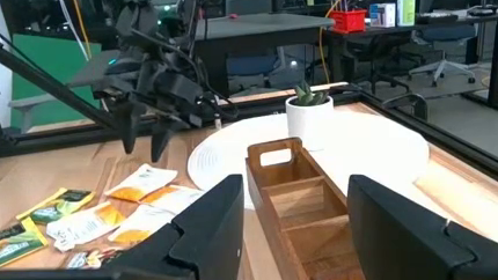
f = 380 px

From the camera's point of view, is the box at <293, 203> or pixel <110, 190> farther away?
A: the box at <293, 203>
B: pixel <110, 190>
B
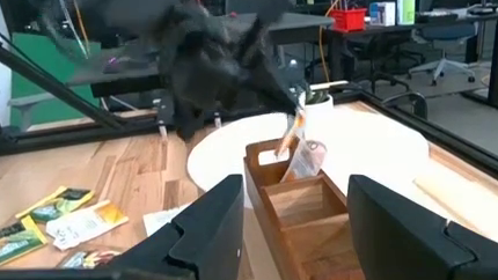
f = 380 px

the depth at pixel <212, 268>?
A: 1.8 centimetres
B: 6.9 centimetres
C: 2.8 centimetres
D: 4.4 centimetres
B
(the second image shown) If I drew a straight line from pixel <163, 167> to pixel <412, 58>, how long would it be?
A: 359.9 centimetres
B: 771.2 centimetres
A
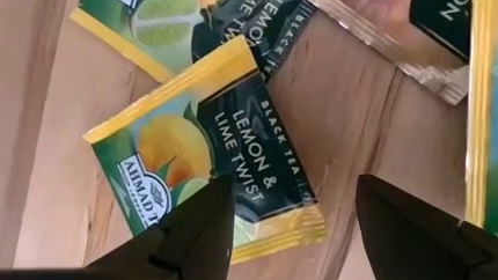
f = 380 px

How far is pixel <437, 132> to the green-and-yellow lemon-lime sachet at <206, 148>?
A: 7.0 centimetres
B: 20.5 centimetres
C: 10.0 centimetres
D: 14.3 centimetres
A
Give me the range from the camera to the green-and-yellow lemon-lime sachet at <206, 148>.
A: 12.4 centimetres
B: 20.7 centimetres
A
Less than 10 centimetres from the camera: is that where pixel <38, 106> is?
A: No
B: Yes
A
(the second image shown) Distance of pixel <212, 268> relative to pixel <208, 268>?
0.3 centimetres
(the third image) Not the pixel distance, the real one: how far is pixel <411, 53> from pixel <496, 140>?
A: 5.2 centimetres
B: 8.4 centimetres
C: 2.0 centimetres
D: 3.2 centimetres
D
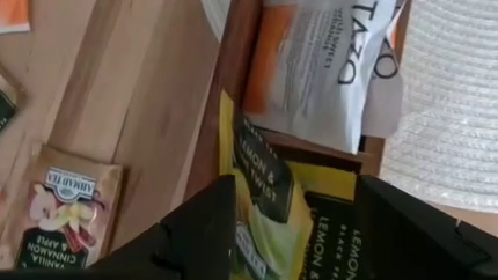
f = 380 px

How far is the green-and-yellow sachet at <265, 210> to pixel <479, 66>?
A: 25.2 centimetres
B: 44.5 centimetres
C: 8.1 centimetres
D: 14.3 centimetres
D
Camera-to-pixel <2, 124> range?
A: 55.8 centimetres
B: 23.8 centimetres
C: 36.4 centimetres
B
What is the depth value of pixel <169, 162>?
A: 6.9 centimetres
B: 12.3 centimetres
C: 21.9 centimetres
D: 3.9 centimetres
C
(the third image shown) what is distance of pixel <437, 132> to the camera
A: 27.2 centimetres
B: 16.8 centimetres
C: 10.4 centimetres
C
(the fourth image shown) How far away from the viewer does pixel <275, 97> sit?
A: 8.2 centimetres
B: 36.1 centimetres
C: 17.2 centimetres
C
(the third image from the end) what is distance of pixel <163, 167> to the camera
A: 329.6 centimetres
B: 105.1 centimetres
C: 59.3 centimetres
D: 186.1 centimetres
C
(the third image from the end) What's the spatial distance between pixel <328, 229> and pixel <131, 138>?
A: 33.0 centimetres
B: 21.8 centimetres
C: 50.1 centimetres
C
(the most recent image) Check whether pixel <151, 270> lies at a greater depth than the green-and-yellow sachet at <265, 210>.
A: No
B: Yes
A
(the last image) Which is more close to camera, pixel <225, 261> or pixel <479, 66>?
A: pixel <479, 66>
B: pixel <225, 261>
B
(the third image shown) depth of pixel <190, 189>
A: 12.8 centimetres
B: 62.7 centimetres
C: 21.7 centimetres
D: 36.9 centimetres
A
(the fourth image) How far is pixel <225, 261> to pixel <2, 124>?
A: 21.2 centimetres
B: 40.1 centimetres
A
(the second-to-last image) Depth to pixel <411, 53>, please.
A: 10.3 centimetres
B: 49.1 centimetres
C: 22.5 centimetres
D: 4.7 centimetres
A
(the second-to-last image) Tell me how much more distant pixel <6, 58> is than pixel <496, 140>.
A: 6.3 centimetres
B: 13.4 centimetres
A
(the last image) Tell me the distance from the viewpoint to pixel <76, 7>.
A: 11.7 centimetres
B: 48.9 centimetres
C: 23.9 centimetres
C
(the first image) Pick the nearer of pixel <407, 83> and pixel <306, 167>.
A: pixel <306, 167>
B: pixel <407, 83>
A
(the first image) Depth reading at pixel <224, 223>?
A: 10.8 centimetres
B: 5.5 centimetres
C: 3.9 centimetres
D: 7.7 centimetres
D
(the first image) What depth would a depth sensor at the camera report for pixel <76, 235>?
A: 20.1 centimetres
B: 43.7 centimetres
B
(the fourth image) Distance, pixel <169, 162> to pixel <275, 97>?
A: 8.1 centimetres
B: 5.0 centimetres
A
